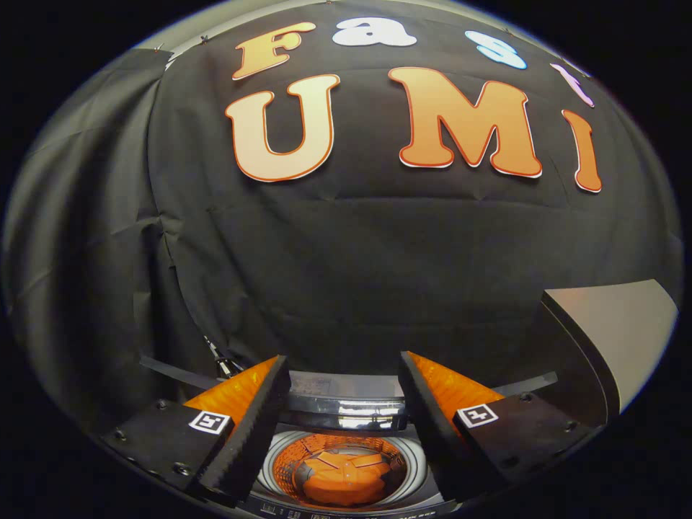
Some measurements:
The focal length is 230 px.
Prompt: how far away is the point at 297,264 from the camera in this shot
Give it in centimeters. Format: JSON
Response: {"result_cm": 60.1}

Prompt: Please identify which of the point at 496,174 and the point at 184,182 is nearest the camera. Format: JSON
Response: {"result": "point at 496,174"}

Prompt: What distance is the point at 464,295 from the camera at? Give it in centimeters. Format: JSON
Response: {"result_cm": 54.4}

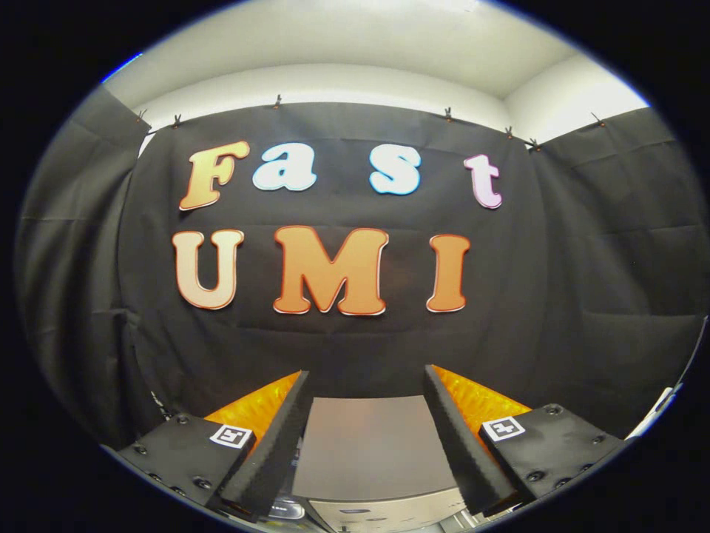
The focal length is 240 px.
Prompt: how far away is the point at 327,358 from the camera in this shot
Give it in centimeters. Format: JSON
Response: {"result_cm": 75.4}

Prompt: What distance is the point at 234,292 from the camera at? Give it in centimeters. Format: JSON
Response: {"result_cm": 73.6}

